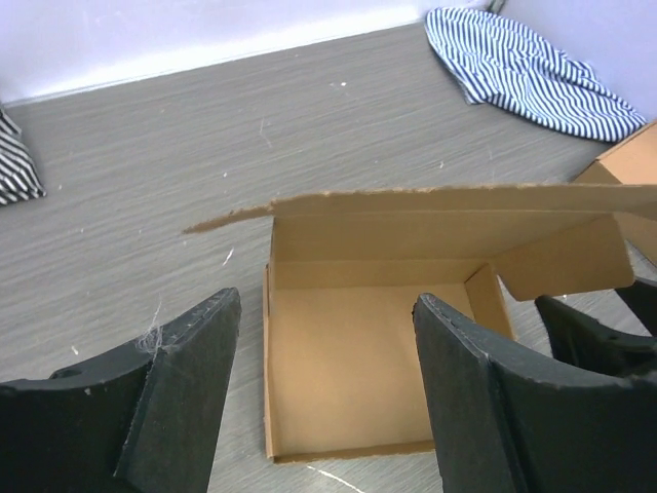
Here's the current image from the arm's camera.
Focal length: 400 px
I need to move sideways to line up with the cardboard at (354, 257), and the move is 26 millimeters to the right.
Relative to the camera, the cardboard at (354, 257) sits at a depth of 389 millimeters.
